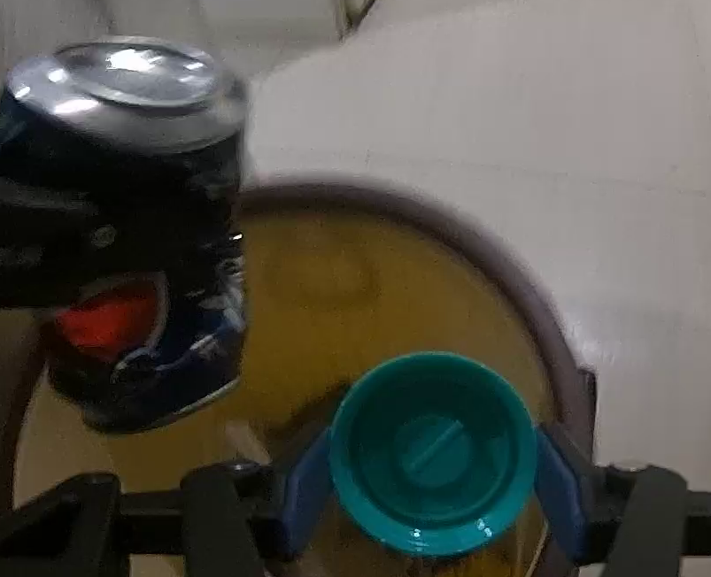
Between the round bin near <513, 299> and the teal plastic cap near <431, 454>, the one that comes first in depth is the teal plastic cap.
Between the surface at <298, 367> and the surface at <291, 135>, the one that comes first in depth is the surface at <298, 367>.
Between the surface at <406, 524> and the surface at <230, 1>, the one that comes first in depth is the surface at <406, 524>.
